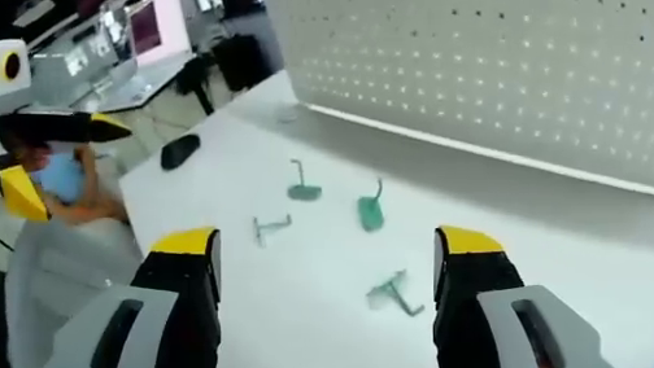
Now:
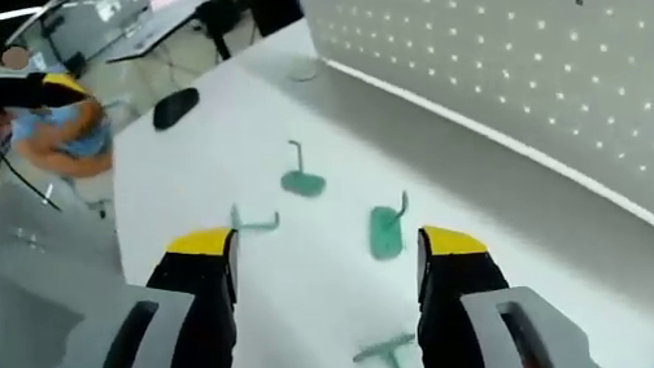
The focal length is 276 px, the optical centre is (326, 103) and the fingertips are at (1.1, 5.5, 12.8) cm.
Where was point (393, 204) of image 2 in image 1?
[373, 193]
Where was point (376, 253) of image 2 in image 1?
[368, 226]
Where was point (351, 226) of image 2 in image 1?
[347, 215]
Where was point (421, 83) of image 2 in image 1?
[396, 116]
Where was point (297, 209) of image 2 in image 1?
[303, 210]
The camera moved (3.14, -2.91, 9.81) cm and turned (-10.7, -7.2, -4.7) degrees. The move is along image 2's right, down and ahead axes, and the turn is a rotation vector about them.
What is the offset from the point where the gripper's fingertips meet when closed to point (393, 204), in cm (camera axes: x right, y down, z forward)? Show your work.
Same point in image 1: (373, 193)
Lens distortion: small
Corrected for the turn = (373, 193) rotated by (10.7, 7.2, 4.7) degrees = (401, 145)
Parallax in y = 145 − 204 = -59 px
Pixels from centre = 145 − 103 = 42 px
Depth = (focal length × move down − pixels from centre × move ahead) / parallax = (276 × (-2.91) − 42 × 9.81) / (-59) = (-803.16 − 412.02) / (-59) = -1215.18 / (-59) = 20.6 cm
Right of the camera ≈ 5.4 cm
Down from the camera ≈ 8.2 cm
Offset = (right, down, depth) − fingertips = (5.4, 8.2, 20.6) − (1.1, 5.5, 12.8) = (4.3, 2.7, 7.8) cm
Would closing now pinch that exact spot? no
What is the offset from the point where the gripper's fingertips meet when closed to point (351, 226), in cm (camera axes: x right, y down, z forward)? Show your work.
Same point in image 1: (347, 215)
Lens distortion: small
Corrected for the turn = (347, 215) rotated by (10.7, 7.2, 4.7) degrees = (373, 162)
Parallax in y = 162 − 226 = -64 px
Pixels from centre = 162 − 103 = 59 px
Depth = (focal length × move down − pixels from centre × move ahead) / parallax = (276 × (-2.91) − 59 × 9.81) / (-64) = (-803.16 − 578.79) / (-64) = -1381.95 / (-64) = 21.6 cm
Right of the camera ≈ 2.0 cm
Down from the camera ≈ 10.4 cm
Offset = (right, down, depth) − fingertips = (2.0, 10.4, 21.6) − (1.1, 5.5, 12.8) = (0.9, 4.9, 8.8) cm
Would closing now pinch that exact spot? no
